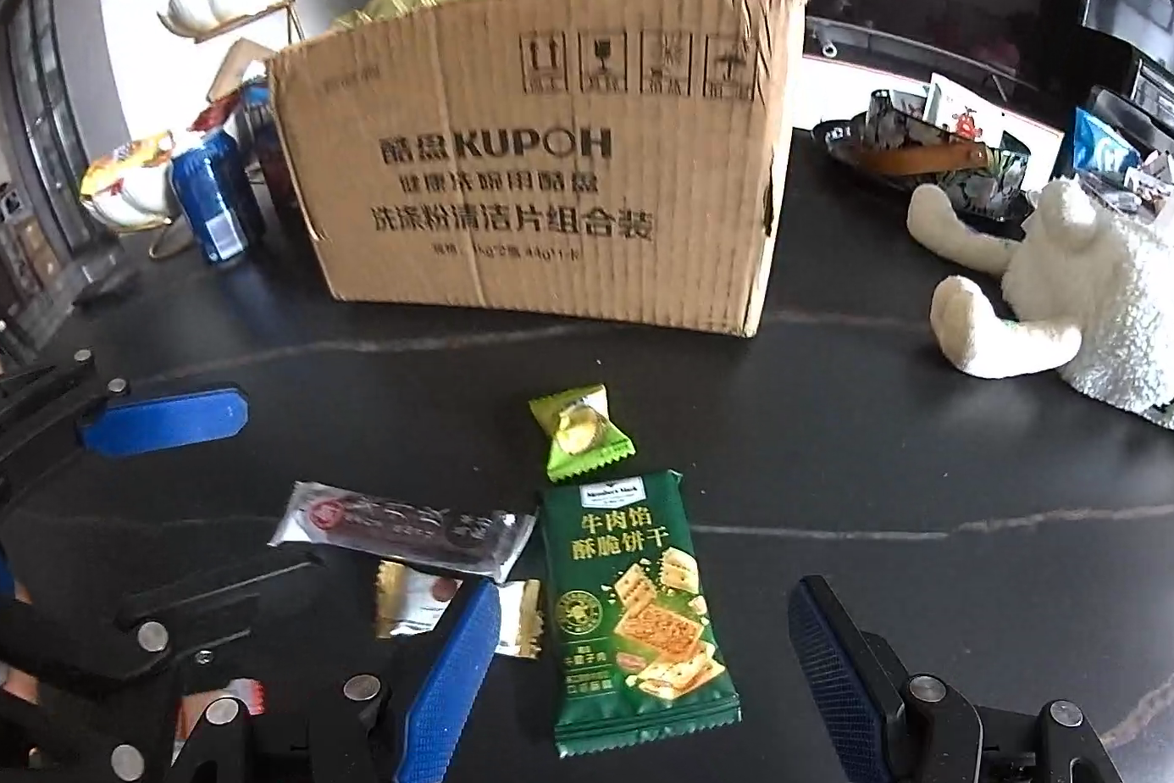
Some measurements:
the green biscuit pack located at (x=643, y=658) how wide
A: 5 cm
B: 3 cm
C: 2 cm
A
What distance separates the small yellow-green candy packet located at (x=586, y=441) from the camera?
A: 27 cm
B: 18 cm
C: 39 cm
B
how far away is the green biscuit pack located at (x=643, y=658) from the camera in this shot
A: 27 cm
B: 14 cm
B
what is distance of the KUPOH cardboard box located at (x=582, y=150) to the camera
A: 11 cm
B: 17 cm
B
